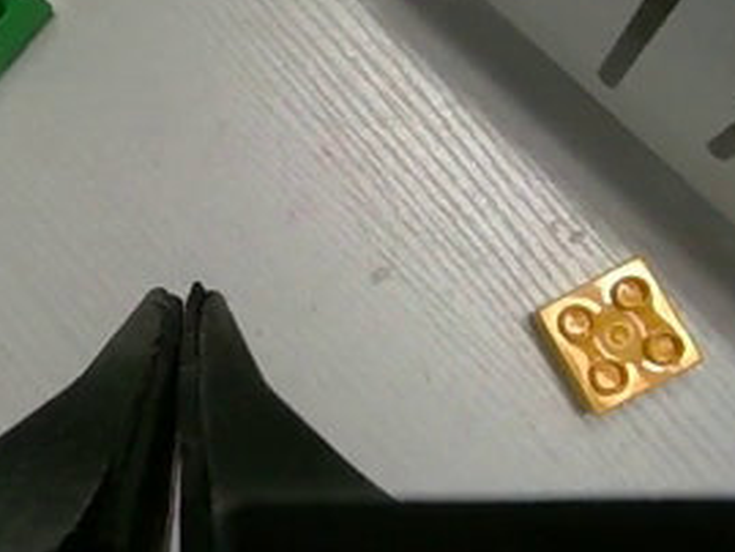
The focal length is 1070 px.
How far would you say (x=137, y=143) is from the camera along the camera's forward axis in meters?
0.323

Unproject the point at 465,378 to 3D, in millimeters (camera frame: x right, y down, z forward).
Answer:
(27, 29, 313)

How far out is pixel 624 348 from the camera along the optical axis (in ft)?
0.961

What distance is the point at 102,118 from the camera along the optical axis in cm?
32.4

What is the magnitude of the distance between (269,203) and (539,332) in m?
0.086

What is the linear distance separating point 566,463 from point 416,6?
0.456 ft

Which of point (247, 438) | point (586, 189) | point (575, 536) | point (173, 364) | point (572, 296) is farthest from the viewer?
point (586, 189)

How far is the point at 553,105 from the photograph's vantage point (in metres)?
0.318

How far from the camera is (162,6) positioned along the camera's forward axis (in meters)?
0.326

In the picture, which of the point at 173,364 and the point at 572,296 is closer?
the point at 173,364

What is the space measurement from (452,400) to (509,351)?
0.070 ft

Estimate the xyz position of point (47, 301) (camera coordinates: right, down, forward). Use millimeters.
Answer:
(-98, 8, 321)

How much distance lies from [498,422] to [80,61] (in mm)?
167

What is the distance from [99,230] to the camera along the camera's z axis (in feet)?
1.056

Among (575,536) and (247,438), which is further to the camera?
(247,438)

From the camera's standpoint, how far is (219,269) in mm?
319

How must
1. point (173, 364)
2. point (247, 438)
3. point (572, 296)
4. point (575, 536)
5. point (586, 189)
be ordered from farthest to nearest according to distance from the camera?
1. point (586, 189)
2. point (572, 296)
3. point (173, 364)
4. point (247, 438)
5. point (575, 536)

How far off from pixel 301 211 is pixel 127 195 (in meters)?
0.054

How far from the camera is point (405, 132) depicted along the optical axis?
320 millimetres

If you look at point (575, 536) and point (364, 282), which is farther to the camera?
point (364, 282)

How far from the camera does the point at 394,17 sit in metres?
0.323

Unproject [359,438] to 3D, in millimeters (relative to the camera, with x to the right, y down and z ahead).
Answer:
(-3, 46, 313)

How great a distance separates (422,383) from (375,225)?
0.156ft
